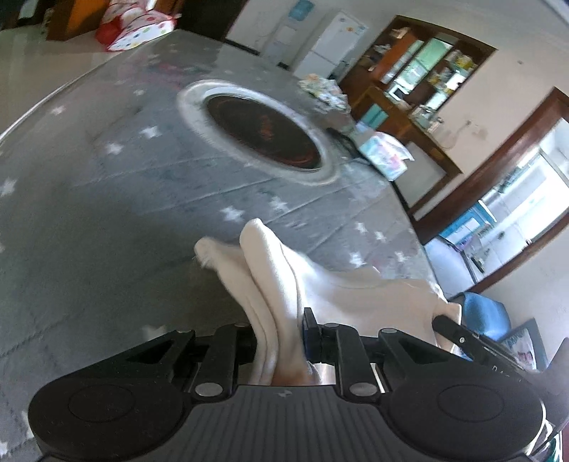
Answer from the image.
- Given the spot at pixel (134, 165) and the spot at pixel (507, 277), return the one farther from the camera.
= spot at pixel (507, 277)
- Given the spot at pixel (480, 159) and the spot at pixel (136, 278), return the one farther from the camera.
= spot at pixel (480, 159)
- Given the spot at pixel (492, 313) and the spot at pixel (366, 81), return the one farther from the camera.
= spot at pixel (366, 81)
